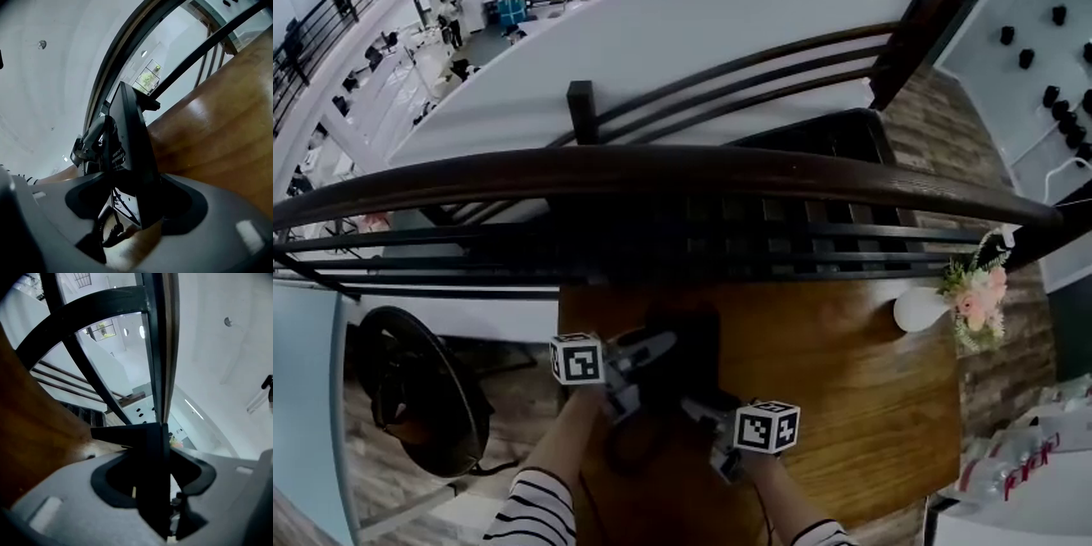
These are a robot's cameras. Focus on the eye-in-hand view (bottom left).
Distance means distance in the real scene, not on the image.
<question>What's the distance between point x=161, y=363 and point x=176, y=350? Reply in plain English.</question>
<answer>~65 millimeters</answer>
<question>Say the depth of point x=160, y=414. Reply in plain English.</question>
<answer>Estimated at 505 millimeters.</answer>
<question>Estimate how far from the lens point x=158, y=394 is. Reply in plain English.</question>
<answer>About 356 millimeters from the camera.</answer>
